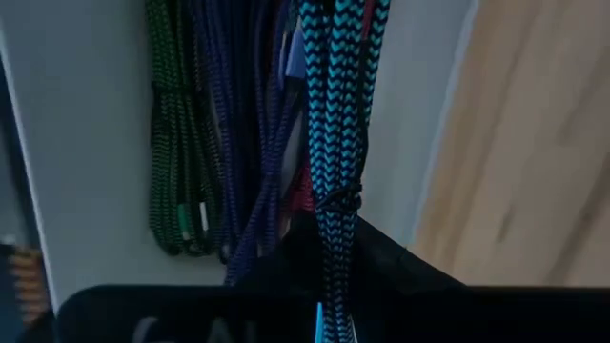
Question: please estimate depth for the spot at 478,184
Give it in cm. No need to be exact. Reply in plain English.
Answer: Approximately 17 cm.

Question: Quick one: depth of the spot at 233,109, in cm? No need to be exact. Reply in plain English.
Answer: About 13 cm from the camera.

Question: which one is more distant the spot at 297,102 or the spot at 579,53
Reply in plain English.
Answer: The spot at 579,53 is the more distant one.

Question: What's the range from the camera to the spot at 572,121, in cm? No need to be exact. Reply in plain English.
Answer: Close to 15 cm.

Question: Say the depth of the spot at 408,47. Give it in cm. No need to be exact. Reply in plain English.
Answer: Close to 15 cm.

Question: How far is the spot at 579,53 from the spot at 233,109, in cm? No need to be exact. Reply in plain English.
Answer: Somewhere around 16 cm.

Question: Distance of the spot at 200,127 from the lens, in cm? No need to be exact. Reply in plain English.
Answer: Around 13 cm.

